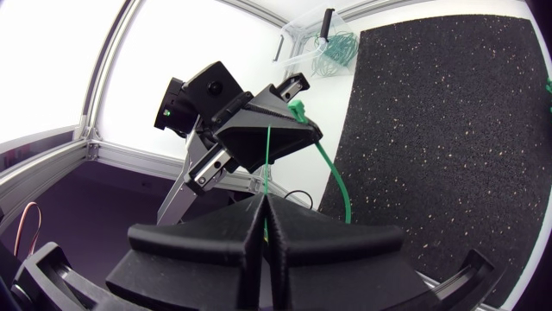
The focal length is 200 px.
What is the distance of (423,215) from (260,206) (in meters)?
0.38

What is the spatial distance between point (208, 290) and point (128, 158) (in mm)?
744

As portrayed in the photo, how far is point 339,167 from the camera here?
51.3 centimetres

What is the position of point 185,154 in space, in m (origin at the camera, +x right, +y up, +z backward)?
(-0.320, -0.033, -0.719)

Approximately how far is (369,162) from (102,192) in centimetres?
255.8

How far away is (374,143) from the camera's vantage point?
42.9cm

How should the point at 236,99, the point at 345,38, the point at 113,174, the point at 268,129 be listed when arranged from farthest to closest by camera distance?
the point at 113,174 > the point at 345,38 > the point at 236,99 > the point at 268,129

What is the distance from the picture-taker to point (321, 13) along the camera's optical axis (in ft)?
1.58

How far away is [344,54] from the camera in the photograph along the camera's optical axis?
52.8 cm

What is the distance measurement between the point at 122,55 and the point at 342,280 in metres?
0.84

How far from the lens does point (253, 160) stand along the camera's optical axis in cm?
16.9

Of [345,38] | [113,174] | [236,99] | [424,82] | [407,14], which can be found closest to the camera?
[236,99]

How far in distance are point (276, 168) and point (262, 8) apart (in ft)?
2.31

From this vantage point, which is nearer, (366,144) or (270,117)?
(270,117)

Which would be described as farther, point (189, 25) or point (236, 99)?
point (189, 25)

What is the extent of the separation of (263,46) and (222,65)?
0.70 m

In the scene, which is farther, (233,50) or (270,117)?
(233,50)

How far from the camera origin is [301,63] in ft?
1.97

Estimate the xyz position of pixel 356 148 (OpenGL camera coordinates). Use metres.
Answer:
(0.231, -0.006, -0.475)

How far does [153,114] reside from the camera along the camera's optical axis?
0.64 meters

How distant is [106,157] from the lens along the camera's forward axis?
54.4 cm

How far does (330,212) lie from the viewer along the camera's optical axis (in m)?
0.50

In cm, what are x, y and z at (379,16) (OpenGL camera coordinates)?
(36.2, 42.0, -46.0)
